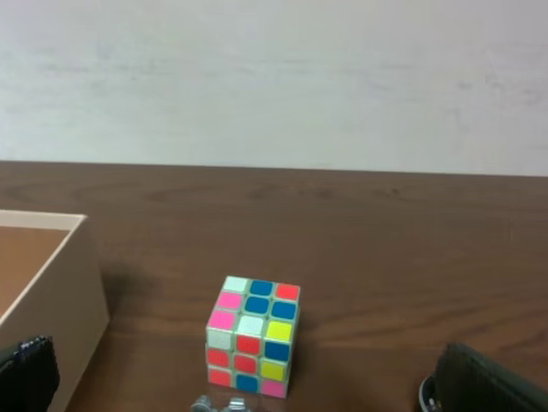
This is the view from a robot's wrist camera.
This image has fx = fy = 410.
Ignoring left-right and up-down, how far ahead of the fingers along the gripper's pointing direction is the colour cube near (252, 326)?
0.137 metres
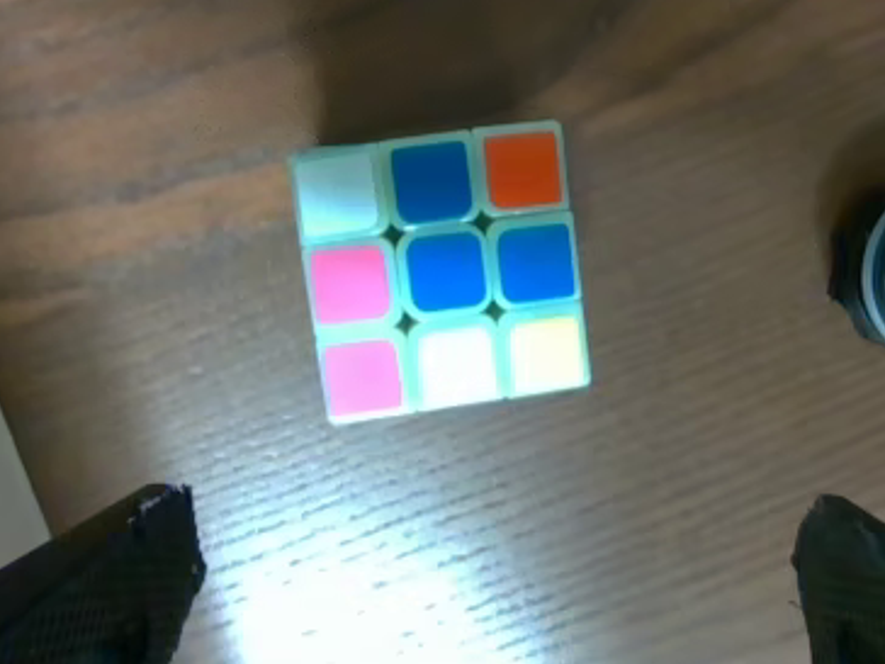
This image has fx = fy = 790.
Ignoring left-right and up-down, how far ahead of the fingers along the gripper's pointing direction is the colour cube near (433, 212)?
0.077 metres
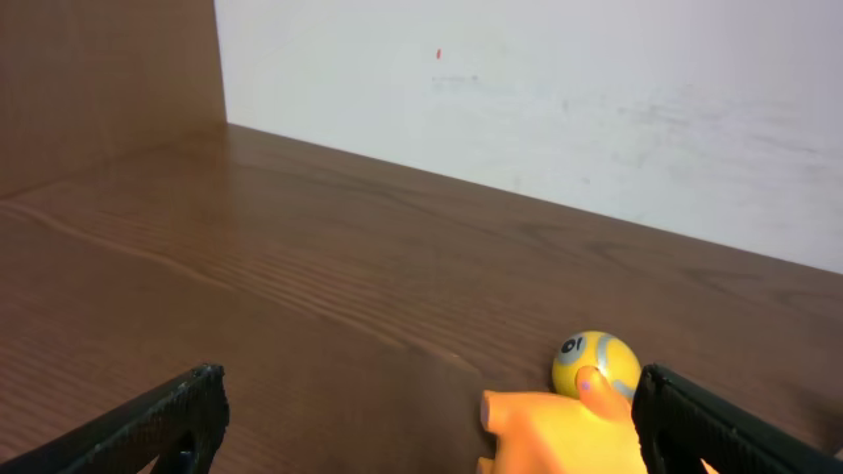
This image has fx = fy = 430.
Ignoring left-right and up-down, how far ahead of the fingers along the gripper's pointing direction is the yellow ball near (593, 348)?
0.150 metres
